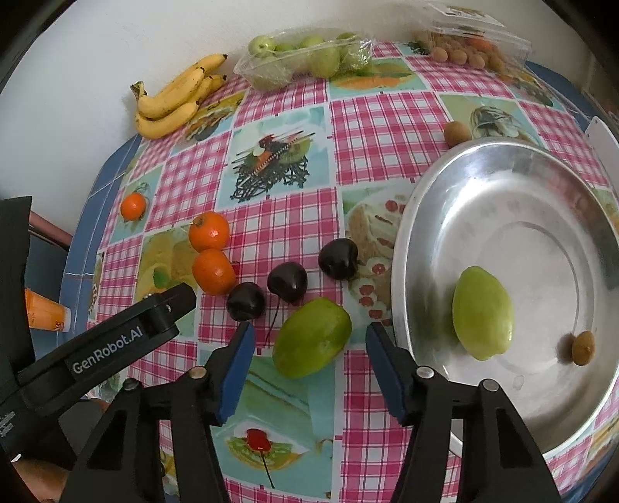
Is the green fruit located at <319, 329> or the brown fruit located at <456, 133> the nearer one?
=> green fruit
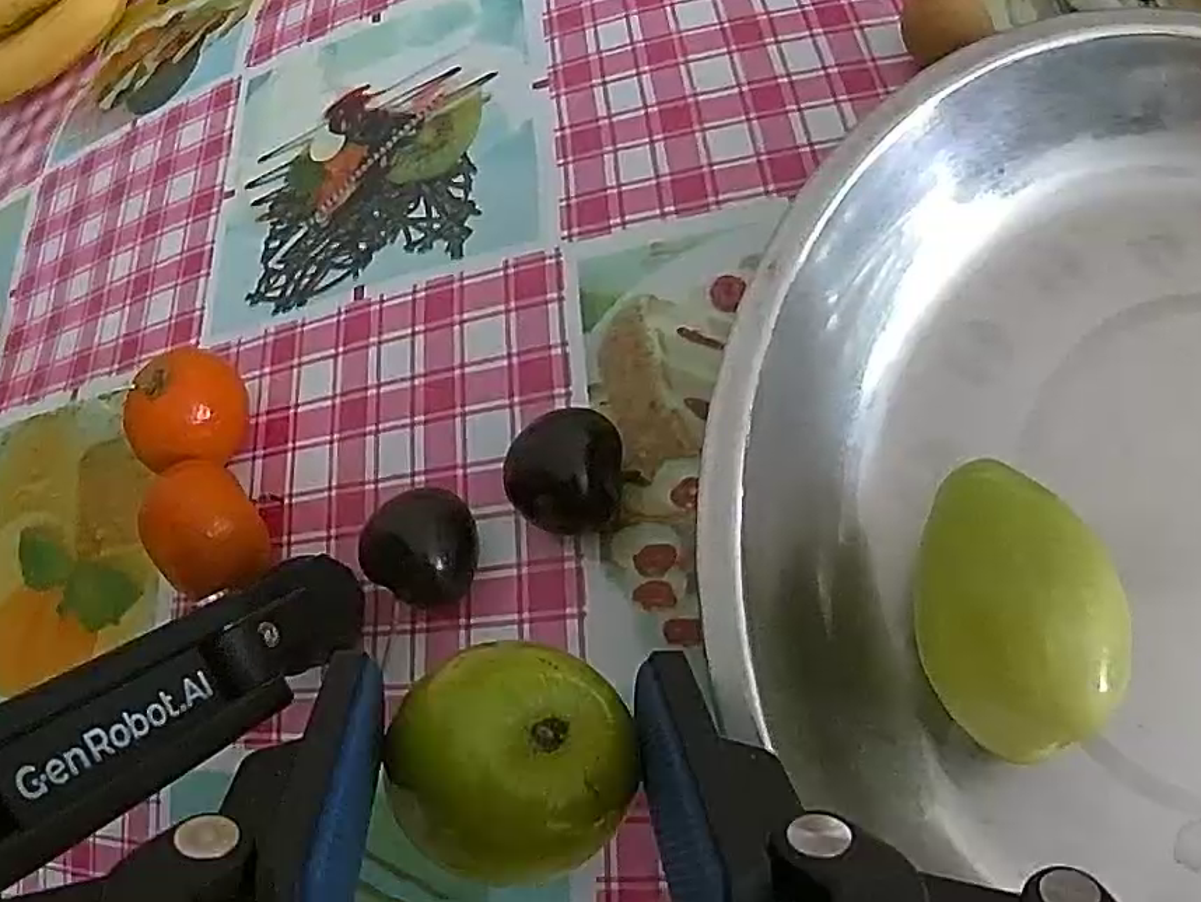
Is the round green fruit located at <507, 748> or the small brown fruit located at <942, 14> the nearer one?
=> round green fruit
